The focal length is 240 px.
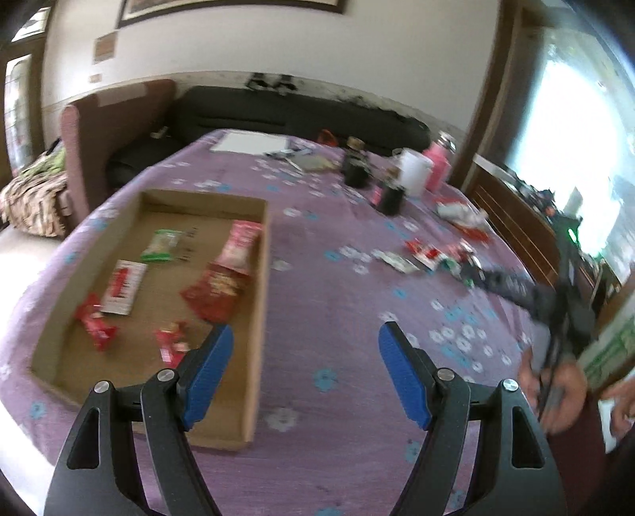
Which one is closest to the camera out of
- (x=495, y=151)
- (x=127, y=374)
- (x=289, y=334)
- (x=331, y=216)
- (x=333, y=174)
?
(x=127, y=374)

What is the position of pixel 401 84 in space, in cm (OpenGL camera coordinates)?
(69.2, 127.3, -134.1)

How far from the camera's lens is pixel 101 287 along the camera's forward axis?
20.1 centimetres

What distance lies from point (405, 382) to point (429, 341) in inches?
8.11

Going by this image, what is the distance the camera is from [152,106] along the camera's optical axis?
1.13m

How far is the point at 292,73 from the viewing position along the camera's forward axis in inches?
52.65

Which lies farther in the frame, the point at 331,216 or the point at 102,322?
the point at 331,216

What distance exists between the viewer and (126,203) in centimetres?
31.0

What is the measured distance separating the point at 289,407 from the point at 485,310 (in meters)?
0.33

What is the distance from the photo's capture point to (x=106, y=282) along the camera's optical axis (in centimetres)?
20.8

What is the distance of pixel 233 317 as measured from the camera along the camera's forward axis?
222 millimetres

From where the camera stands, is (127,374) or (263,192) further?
(263,192)

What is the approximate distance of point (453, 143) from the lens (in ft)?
1.79

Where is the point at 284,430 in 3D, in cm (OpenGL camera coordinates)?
(-1.6, -13.2, -15.7)

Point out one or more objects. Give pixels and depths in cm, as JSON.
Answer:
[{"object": "cardboard tray", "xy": [260, 302], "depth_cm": 21.0}]

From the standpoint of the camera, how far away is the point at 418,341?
0.25 meters

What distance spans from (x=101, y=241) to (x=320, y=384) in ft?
0.94

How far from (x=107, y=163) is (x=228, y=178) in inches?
45.33
